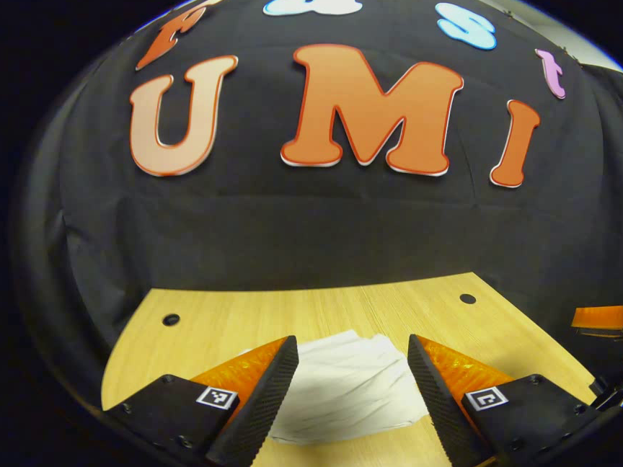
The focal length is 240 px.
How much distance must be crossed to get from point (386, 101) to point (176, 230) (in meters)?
0.537

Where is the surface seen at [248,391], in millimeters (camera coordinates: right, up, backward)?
(-32, -76, -76)

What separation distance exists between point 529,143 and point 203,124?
0.836m

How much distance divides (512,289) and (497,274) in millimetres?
143

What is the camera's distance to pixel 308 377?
36.8 centimetres

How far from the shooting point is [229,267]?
0.548 meters

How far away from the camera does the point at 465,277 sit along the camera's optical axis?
66.6cm

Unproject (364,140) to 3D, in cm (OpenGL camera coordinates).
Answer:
(9.4, 20.2, -39.8)

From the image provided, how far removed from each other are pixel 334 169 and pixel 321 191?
0.182 ft

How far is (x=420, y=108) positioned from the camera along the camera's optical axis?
0.362m

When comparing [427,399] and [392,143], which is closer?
[427,399]

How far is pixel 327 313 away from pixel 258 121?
531 millimetres

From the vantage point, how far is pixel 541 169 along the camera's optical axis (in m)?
0.440

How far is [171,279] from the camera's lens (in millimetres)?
554

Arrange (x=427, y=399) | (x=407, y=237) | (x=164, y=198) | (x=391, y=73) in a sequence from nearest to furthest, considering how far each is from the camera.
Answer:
(x=427, y=399), (x=391, y=73), (x=164, y=198), (x=407, y=237)

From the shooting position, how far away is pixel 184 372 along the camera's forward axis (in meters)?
0.356

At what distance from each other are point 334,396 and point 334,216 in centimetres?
41.6

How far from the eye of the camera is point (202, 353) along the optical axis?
42.2cm

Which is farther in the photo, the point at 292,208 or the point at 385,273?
the point at 385,273

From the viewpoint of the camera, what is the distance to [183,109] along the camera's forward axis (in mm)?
332

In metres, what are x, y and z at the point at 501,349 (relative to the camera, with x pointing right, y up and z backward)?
(0.453, -0.333, -0.352)

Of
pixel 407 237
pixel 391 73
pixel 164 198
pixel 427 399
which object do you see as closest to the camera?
pixel 427 399

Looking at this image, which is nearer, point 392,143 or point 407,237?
point 392,143
